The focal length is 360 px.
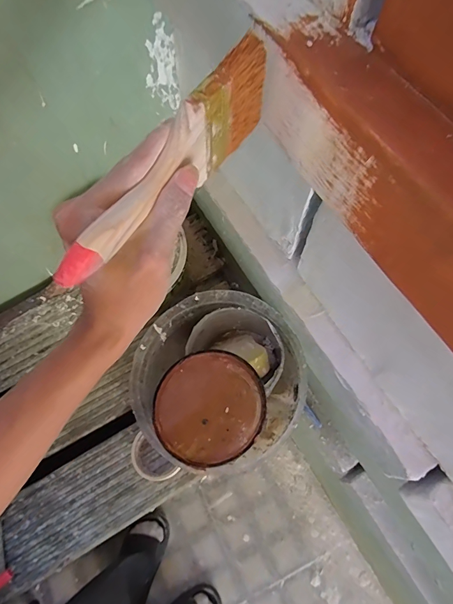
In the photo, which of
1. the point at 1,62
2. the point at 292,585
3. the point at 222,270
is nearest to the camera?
the point at 1,62

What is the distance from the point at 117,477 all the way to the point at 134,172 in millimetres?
580

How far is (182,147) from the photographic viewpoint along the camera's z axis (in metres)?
0.216

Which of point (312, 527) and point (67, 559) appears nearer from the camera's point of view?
point (67, 559)

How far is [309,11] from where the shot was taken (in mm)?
235

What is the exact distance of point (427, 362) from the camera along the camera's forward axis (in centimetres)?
32.6

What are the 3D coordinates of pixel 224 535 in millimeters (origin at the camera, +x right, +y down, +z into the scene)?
(-6, 664, 1035)

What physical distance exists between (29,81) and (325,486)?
1140 millimetres

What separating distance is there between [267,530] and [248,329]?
729 mm

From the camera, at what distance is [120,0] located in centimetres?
38.6

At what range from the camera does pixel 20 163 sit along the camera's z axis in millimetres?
492

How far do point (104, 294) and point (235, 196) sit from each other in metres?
0.318

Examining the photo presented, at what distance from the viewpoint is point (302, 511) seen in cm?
104.9

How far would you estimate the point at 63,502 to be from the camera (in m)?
0.615

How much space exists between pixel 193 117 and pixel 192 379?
1.231ft

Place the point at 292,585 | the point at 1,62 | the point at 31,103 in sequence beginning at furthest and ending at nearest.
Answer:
the point at 292,585
the point at 31,103
the point at 1,62

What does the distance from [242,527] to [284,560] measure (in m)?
0.139

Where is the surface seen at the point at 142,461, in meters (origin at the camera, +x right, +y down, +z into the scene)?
(-0.147, 0.278, 0.636)

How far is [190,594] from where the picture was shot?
3.164 feet

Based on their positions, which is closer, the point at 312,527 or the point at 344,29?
the point at 344,29

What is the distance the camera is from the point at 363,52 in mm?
223

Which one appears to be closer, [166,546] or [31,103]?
[31,103]

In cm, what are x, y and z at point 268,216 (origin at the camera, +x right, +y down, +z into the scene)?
(5.3, -10.9, 46.3)
